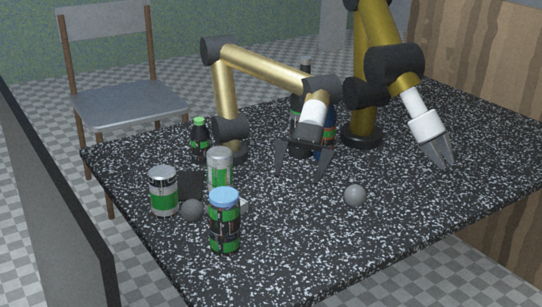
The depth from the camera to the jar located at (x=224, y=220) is 1.11 m.
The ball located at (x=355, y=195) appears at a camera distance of 1.31 m.
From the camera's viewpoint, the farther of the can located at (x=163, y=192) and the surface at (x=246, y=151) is the surface at (x=246, y=151).
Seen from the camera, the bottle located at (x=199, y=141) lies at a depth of 1.48 m.
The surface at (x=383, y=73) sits 1.24 m from the camera.
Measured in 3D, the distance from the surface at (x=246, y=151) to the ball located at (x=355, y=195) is 0.37 m.
